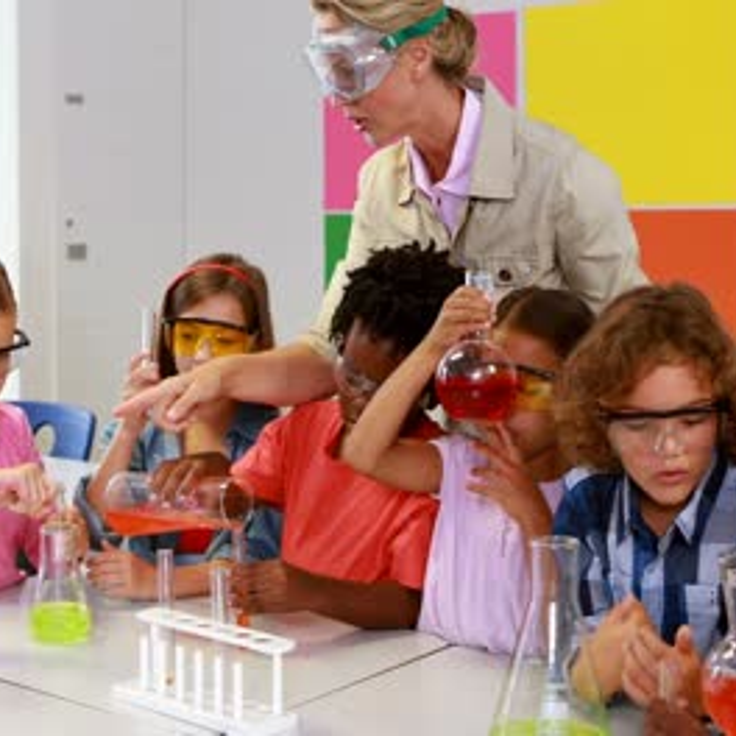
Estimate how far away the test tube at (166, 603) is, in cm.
202.1
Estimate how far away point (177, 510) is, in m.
2.262
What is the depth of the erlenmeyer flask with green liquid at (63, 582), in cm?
222.9
